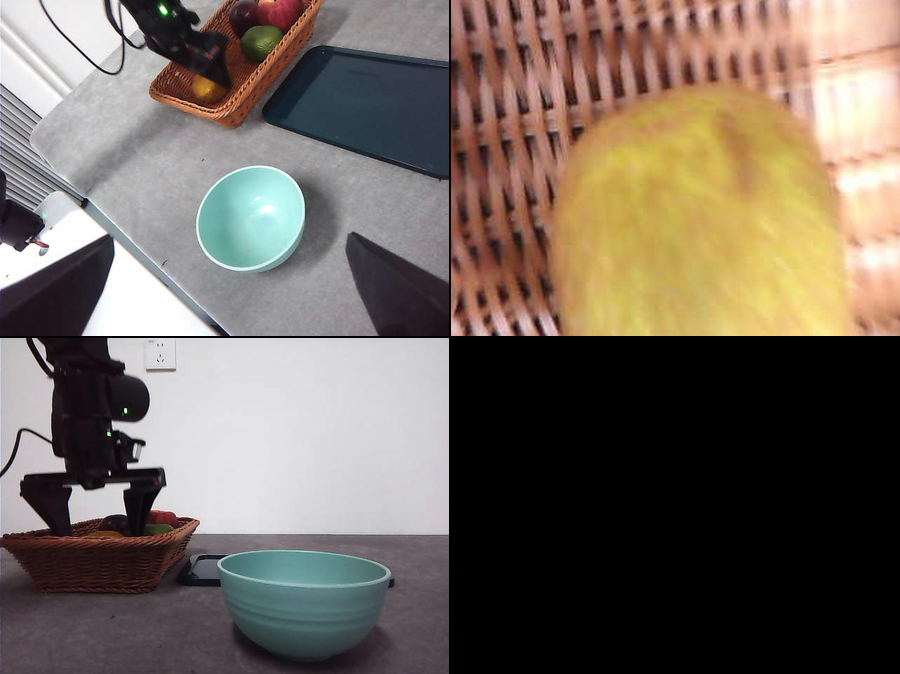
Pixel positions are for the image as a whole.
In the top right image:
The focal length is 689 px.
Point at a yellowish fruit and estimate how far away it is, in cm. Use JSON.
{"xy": [699, 268], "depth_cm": 11.0}
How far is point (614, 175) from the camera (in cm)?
11.2
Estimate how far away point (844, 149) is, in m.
0.162
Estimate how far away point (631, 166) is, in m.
0.111
